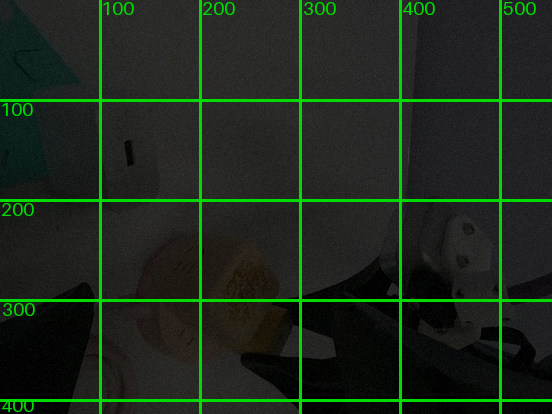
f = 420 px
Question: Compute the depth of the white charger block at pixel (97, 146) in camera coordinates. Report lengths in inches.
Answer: roughly 7.2 inches

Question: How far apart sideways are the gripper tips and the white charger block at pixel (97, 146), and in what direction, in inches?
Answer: left by 2.1 inches

